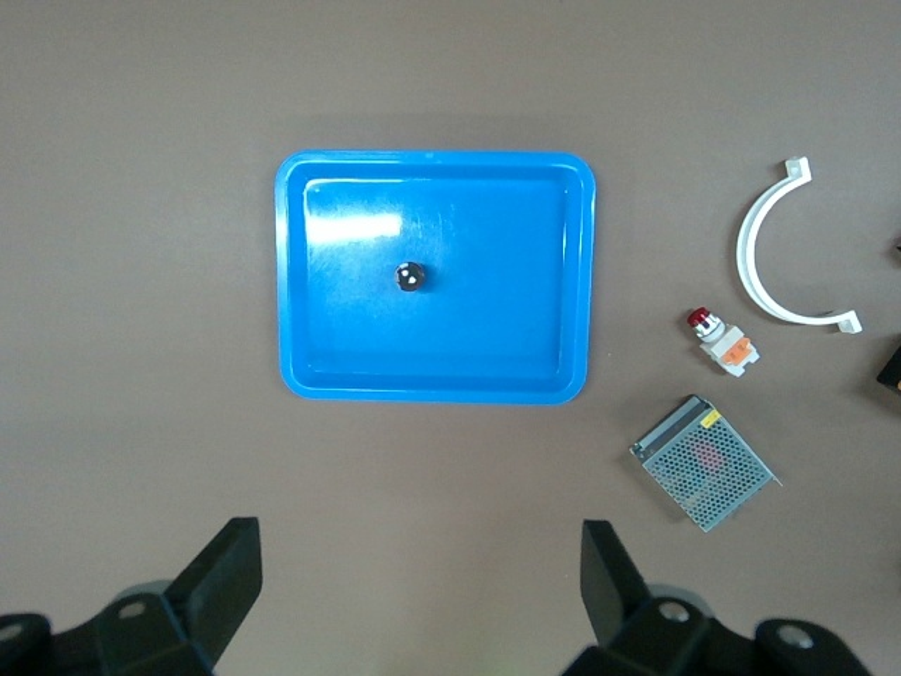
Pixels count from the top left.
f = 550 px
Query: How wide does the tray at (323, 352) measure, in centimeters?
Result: around 33.7 cm
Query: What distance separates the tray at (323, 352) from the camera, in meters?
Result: around 0.622 m
